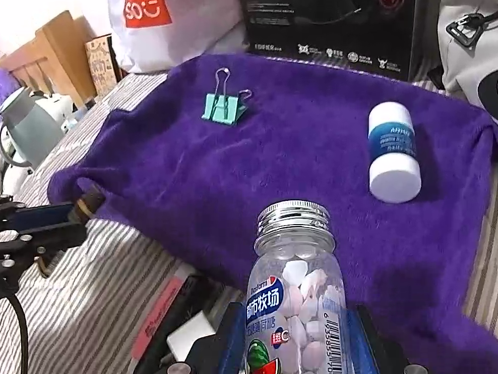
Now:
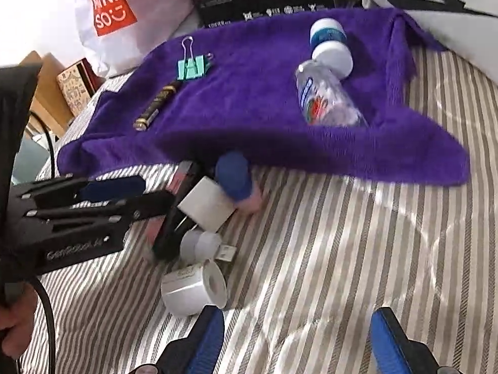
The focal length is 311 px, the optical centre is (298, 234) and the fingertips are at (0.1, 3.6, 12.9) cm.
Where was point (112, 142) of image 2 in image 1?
[111, 186]
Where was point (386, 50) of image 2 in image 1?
[464, 171]
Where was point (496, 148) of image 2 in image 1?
out of view
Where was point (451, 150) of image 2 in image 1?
[494, 355]
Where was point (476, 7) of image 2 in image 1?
out of view
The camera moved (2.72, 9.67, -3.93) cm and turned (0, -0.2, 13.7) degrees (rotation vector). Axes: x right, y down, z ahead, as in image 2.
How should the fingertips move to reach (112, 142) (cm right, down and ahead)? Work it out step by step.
In image 1: (111, 186)
Lens distortion: too large to triangulate
Estimated depth ≈ 25.3 cm
Right of the camera ≈ -18.1 cm
Down from the camera ≈ -8.9 cm
From the fingertips = (right, down, depth) - fingertips = (-18.1, -8.9, 25.3) - (0.1, 3.6, 12.9) = (-18.2, -12.5, 12.4) cm
Is that point where the fingertips would close? no
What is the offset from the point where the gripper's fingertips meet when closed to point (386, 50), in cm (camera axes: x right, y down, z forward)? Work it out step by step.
In image 1: (464, 171)
Lens distortion: too large to triangulate
Estimated depth ≈ 25.6 cm
Right of the camera ≈ 8.6 cm
Down from the camera ≈ -17.8 cm
From the fingertips = (right, down, depth) - fingertips = (8.6, -17.8, 25.6) - (0.1, 3.6, 12.9) = (8.5, -21.4, 12.7) cm
Is that point where the fingertips would close? no
